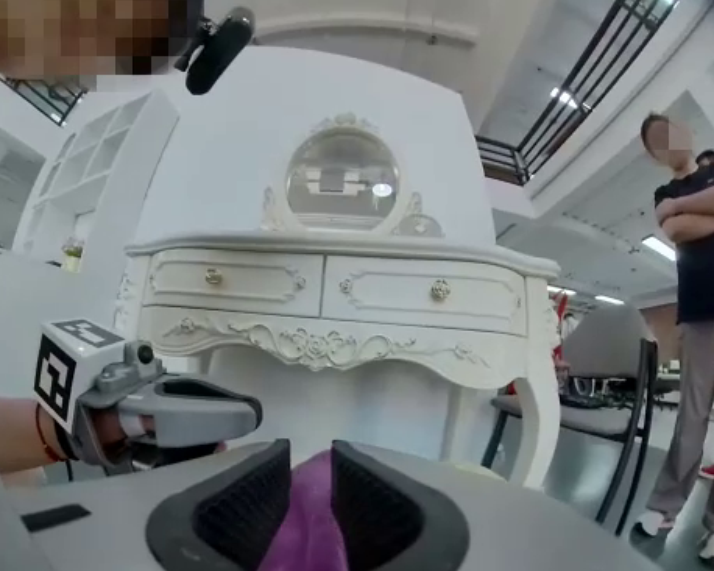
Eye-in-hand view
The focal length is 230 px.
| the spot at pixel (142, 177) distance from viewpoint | 0.902 m |
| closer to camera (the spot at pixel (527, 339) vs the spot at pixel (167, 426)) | the spot at pixel (167, 426) |
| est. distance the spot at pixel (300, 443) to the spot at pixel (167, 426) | 0.766 m |
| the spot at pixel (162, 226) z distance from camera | 0.884 m |
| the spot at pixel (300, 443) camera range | 0.707 m |
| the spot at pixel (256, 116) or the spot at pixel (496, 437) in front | the spot at pixel (496, 437) |
